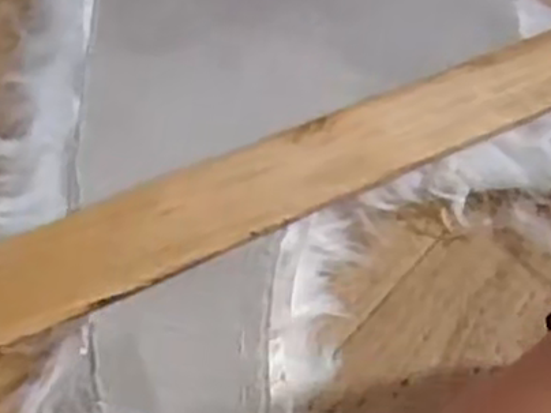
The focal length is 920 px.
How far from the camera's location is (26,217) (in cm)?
44.4

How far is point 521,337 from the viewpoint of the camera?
46.5 centimetres

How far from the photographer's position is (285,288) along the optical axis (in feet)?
1.421

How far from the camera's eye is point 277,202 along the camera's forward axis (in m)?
0.457

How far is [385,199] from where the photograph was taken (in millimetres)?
499

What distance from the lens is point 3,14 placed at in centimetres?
56.8

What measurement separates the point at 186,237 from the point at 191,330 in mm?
49

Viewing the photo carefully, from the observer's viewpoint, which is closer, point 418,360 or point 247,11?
point 418,360

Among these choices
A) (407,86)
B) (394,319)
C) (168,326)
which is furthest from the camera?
(407,86)

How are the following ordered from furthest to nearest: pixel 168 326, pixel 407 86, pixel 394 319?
pixel 407 86 > pixel 394 319 > pixel 168 326

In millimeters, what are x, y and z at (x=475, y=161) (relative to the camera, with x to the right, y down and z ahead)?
(106, -23, 509)

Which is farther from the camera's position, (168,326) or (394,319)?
(394,319)

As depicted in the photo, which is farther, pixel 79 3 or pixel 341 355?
pixel 79 3

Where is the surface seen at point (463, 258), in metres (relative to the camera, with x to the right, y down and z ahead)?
(0.098, 0.028, 0.492)

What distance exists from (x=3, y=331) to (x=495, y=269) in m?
0.254

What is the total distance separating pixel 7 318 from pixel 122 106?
0.568ft

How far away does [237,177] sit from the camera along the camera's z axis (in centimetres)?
46.3

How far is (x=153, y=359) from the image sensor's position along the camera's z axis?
1.308ft

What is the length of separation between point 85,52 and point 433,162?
204 millimetres

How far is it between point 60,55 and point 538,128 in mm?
272

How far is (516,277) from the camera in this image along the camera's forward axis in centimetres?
49.0

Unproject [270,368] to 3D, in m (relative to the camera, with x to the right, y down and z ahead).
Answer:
(-0.002, 0.076, 0.428)

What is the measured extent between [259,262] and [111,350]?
85 millimetres
